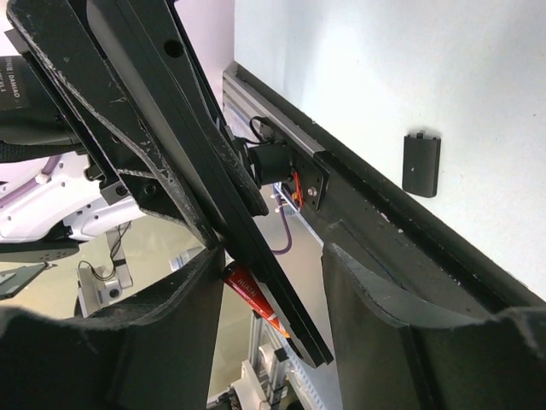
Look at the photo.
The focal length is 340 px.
### closer to camera: the red-orange battery at (252, 295) or the remote at (204, 179)?
The remote is closer.

### depth from camera for the surface at (261, 262)
No need to be exact.
Maybe 12 centimeters.

### Range to the surface at (524, 129)? No need to be exact.
24 centimeters.

### please estimate depth for the surface at (14, 251)
No need to be exact.
Its depth is about 39 centimeters.

### Could you estimate how far the surface at (324, 103) is from the camera? No need to be exact.
The depth is 44 centimeters.

### I'd like to know which is nearer the camera: the surface at (434, 211) or the surface at (383, 174).
The surface at (434, 211) is closer to the camera.

